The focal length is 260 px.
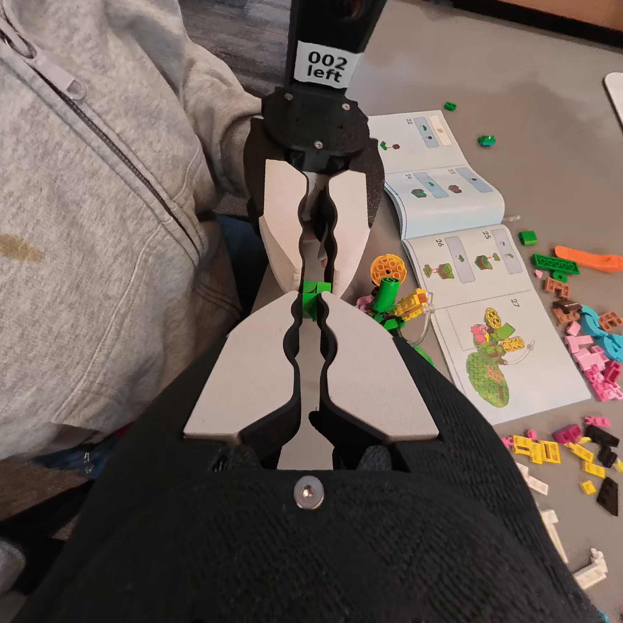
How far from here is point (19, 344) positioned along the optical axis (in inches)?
4.74

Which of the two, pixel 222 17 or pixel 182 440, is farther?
pixel 222 17

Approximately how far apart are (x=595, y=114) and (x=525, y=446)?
0.493 meters

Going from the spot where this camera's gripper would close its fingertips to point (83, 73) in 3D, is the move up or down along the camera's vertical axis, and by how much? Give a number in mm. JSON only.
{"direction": "up", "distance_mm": 110}

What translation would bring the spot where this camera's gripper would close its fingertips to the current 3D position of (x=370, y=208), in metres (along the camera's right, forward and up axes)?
(0.038, 0.025, 0.058)

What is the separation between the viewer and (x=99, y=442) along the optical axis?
1.025 feet

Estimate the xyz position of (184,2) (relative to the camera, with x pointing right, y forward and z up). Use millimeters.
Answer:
(-776, 1597, 1889)

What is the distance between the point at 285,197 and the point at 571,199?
1.261 ft

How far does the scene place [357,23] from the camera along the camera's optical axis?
0.442ft

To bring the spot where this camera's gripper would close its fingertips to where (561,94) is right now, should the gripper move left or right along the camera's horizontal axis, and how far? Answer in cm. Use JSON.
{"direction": "right", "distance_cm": 37.5}

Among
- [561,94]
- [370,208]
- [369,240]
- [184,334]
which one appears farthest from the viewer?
[561,94]

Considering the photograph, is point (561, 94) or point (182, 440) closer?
point (182, 440)

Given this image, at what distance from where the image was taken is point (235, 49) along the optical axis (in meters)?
1.490

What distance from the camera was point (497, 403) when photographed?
0.781 feet

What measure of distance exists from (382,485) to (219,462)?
36 millimetres

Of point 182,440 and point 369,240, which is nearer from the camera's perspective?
point 182,440

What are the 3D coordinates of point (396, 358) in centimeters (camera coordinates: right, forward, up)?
(2.8, 8.6, -1.6)

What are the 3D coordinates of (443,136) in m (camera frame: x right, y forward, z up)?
(0.175, 0.345, 0.231)

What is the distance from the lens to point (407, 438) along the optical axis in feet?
0.208

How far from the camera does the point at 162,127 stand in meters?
0.174

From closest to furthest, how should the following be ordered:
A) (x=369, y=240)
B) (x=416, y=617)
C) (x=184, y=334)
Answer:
(x=416, y=617)
(x=184, y=334)
(x=369, y=240)

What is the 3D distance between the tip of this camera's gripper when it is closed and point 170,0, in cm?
24.1

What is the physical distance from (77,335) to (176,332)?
9.3 centimetres

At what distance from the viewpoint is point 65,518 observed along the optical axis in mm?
325

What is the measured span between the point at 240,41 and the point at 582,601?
7.326 ft

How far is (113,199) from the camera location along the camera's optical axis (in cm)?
14.5

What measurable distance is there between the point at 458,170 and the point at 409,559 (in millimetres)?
392
